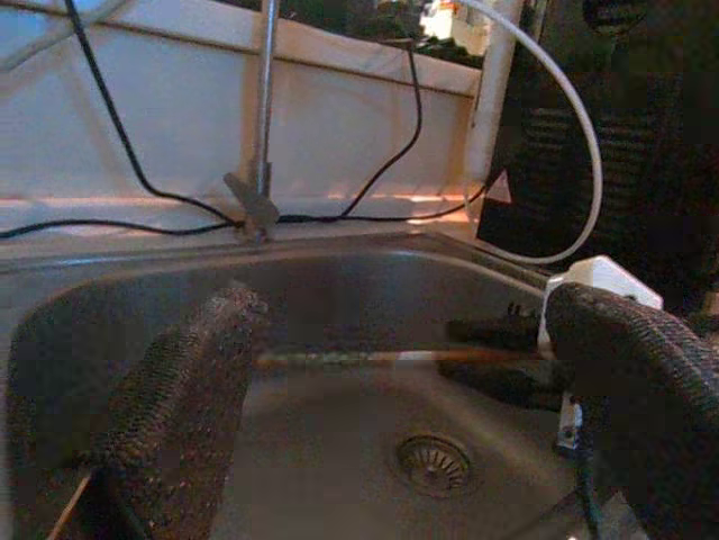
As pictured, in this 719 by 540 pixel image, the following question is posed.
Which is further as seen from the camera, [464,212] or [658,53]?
[464,212]

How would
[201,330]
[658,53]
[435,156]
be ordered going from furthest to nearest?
[435,156] → [658,53] → [201,330]

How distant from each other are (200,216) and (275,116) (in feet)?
0.48

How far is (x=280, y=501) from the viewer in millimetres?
408

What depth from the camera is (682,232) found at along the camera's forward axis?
0.45 m

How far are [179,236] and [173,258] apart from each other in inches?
2.47

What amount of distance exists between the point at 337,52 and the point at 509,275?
1.067ft

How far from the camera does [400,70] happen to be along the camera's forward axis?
582mm

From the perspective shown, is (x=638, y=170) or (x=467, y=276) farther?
(x=467, y=276)

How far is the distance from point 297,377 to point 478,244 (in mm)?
296

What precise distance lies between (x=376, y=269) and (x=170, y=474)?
507mm

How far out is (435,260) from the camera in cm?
57.2

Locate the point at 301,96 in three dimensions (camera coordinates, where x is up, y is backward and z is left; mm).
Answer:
(210, -539, 70)

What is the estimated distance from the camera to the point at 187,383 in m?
0.07

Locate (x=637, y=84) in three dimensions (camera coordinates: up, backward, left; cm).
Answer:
(19.2, -45.9, -28.3)

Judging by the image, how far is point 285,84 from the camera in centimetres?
52.2

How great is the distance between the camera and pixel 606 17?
0.47m

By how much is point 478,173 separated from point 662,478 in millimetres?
609

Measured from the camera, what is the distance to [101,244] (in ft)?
1.45

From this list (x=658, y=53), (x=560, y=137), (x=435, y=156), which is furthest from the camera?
(x=435, y=156)

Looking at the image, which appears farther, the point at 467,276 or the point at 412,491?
the point at 467,276

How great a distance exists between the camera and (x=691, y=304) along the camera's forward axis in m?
0.45

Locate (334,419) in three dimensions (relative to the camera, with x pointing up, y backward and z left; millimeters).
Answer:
(-166, -520, 30)
